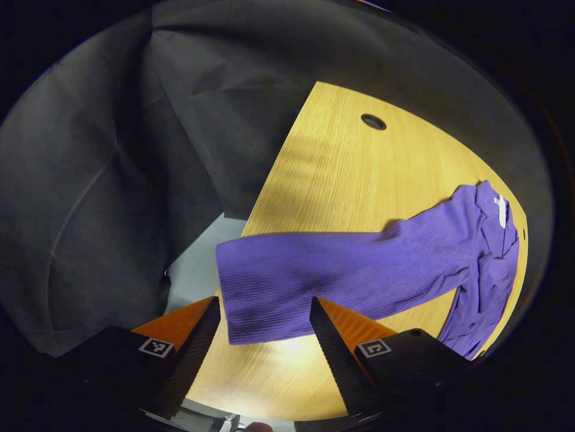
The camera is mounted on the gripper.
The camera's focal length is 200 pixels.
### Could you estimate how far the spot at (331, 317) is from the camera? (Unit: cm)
~10.5 cm

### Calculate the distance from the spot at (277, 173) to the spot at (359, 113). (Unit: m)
~0.247 m

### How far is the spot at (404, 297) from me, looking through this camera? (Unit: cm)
~17.2 cm

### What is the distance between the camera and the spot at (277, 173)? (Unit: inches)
~9.3 in

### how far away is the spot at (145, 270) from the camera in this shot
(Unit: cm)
~49.8 cm

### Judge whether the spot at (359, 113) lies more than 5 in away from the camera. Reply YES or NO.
YES

